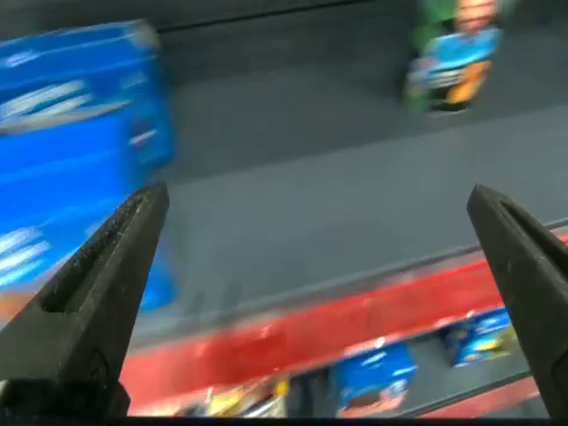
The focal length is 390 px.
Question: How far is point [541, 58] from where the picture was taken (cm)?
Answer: Approx. 43.9 centimetres.

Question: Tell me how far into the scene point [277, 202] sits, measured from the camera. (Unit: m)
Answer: Approx. 0.306 metres.

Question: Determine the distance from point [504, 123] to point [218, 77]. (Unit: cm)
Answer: Approx. 29.3 centimetres.

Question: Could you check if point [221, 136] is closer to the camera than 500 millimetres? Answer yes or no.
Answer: Yes.

